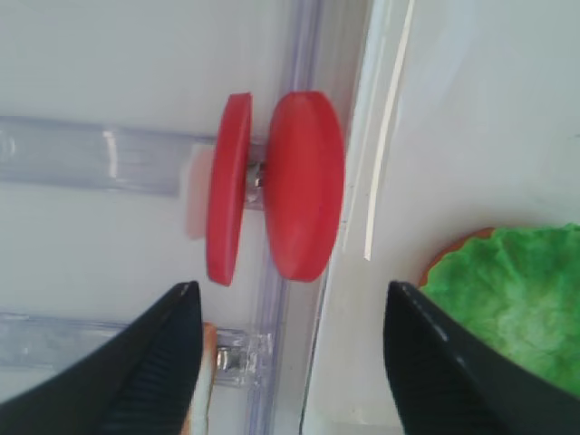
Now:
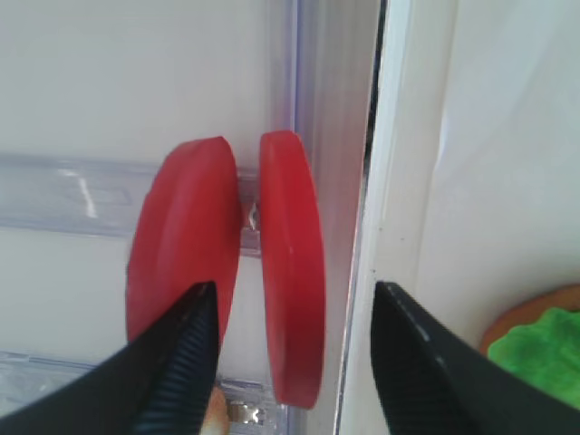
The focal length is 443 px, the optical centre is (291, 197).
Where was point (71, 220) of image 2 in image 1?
[95, 178]
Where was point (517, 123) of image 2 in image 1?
[444, 107]
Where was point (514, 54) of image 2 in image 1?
[442, 60]
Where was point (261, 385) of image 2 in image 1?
[246, 331]
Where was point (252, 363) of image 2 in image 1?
[240, 310]
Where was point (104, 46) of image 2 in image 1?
[150, 34]
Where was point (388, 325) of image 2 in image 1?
on the gripper
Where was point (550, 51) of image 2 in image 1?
[465, 58]
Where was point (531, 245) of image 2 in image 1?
[455, 198]
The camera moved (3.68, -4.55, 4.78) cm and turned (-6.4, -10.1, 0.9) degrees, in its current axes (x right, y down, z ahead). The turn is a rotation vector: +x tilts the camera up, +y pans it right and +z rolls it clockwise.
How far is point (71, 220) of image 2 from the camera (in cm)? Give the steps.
In image 1: (95, 178)
Lens distortion: small
With the camera's turn undone = (95, 178) rotated by (6.4, 10.1, -0.9) degrees = (180, 133)
Disparity in x = 180 - 71 = 109 px
Pixels from centre = 180 - 291 = -111 px
Depth = (focal length × move right - pixels from centre × move ahead) / disparity = (443 × 3.68 - (-111) × 4.78) / 109 = (1630.24 - (-530.58)) / 109 = 2160.82 / 109 = 19.8 cm
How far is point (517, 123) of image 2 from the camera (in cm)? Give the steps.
In image 1: (444, 107)
Lens distortion: small
With the camera's turn undone = (444, 107) rotated by (6.4, 10.1, -0.9) degrees = (543, 41)
Disparity in y = 41 - 123 = -82 px
Pixels from centre = 41 - 197 = -156 px
Depth = (focal length × move down - pixels from centre × move ahead) / disparity = (443 × (-4.55) - (-156) × 4.78) / (-82) = (-2015.65 - (-745.68)) / (-82) = -1269.97 / (-82) = 15.5 cm
